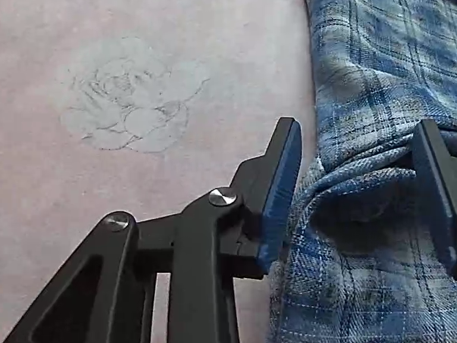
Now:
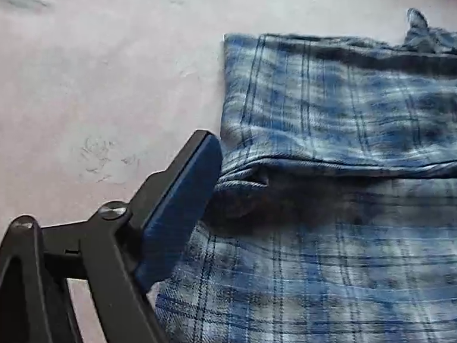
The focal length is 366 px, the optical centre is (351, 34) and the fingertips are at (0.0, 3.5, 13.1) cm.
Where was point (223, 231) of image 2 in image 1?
[357, 247]
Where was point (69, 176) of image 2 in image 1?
[70, 134]
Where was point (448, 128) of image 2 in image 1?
out of view
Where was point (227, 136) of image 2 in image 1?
[337, 81]
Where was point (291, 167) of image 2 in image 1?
[455, 142]
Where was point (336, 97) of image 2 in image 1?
[440, 39]
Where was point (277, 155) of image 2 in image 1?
[441, 124]
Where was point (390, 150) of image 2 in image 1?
out of view
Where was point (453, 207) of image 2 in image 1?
out of view
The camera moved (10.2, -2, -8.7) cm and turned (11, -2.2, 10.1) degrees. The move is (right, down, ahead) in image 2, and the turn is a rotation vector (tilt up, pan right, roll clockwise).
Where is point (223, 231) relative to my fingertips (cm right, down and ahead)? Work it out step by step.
Match in image 1: (357, 247)
Lens distortion: too large to triangulate
Estimated depth ≈ 19.6 cm
Right of the camera ≈ -8.0 cm
Down from the camera ≈ 12.4 cm
From the fingertips = (right, down, depth) - fingertips = (-8.0, 12.4, 19.6) - (0.0, 3.5, 13.1) = (-8.0, 8.9, 6.5) cm
Between the fingers? no
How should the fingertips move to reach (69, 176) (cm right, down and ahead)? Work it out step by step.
Match in image 1: (70, 134)
Lens distortion: too large to triangulate
Estimated depth ≈ 18.9 cm
Right of the camera ≈ -20.1 cm
Down from the camera ≈ 10.2 cm
From the fingertips = (right, down, depth) - fingertips = (-20.1, 10.2, 18.9) - (0.0, 3.5, 13.1) = (-20.1, 6.7, 5.8) cm
Between the fingers? no
